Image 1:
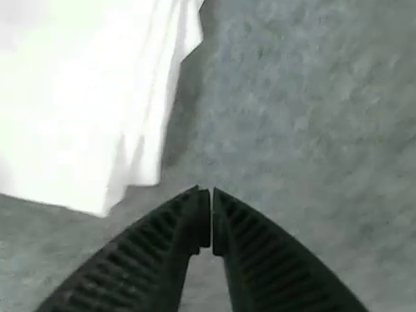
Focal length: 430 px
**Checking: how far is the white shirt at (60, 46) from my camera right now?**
8.2 in

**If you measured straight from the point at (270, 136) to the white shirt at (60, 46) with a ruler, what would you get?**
4.5 in

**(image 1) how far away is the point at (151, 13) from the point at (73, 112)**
2.5 in

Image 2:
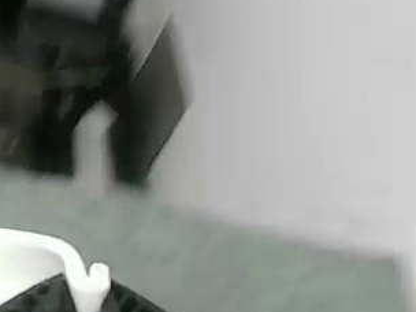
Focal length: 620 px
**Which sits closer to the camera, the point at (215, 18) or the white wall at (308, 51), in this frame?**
the white wall at (308, 51)

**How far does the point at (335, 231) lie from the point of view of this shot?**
29.0 in

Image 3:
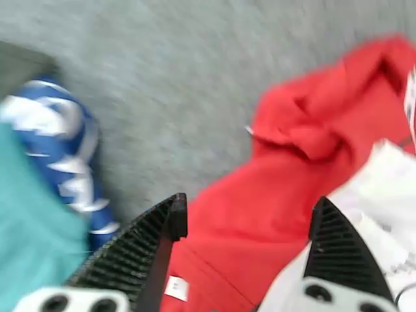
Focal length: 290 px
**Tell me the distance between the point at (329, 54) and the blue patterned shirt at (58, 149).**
9.1 in

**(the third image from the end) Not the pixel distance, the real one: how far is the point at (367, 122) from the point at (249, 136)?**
2.5 in

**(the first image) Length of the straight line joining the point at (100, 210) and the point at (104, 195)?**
0.4 in

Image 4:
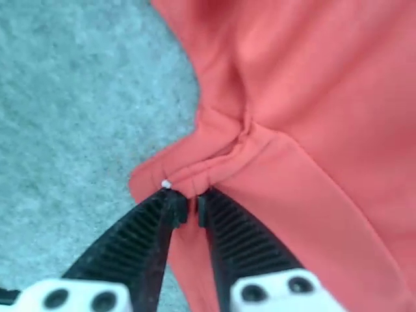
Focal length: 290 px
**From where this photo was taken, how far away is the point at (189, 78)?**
4.0 in

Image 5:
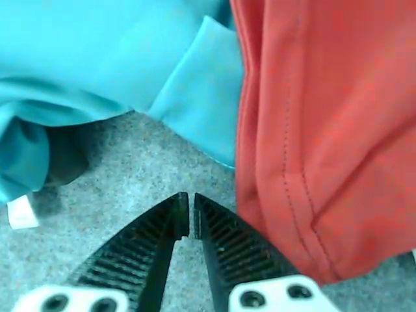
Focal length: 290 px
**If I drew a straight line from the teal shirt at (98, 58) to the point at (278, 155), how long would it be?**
2.7 in

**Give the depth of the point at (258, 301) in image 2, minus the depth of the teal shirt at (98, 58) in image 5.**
16.7 in

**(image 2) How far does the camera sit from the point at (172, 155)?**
45.7 in

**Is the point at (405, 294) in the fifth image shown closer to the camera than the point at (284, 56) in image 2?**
yep

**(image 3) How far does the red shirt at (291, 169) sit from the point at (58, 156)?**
7.0 in

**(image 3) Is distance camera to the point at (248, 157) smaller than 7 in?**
nope

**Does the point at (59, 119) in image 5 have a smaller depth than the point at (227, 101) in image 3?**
yep

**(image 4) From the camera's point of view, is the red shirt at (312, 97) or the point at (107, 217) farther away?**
the point at (107, 217)

